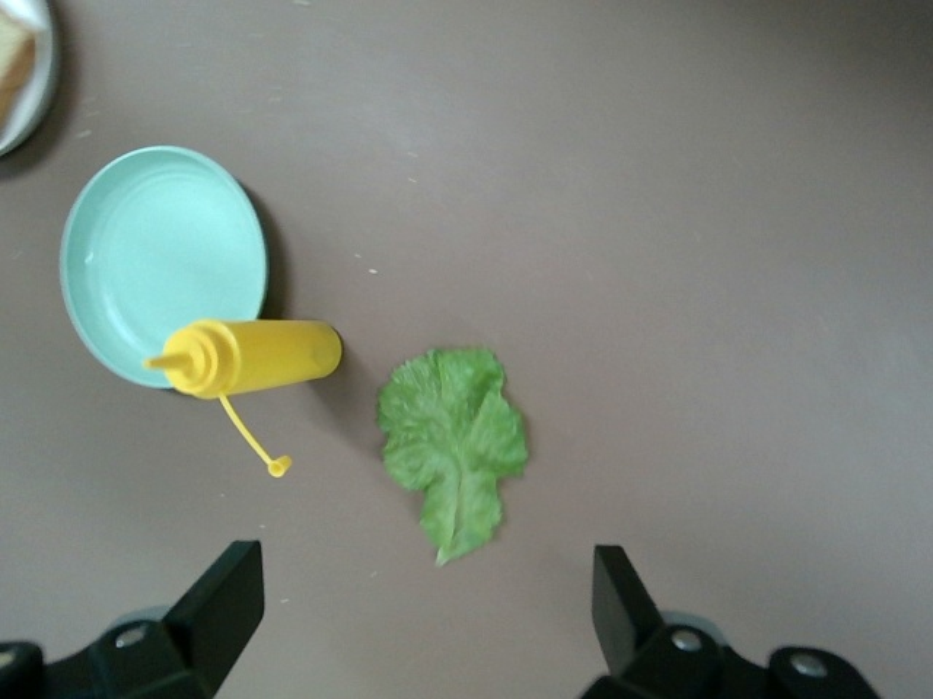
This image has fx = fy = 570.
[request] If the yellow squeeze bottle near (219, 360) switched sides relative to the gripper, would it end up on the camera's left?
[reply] no
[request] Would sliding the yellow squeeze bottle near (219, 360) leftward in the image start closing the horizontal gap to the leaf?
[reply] no
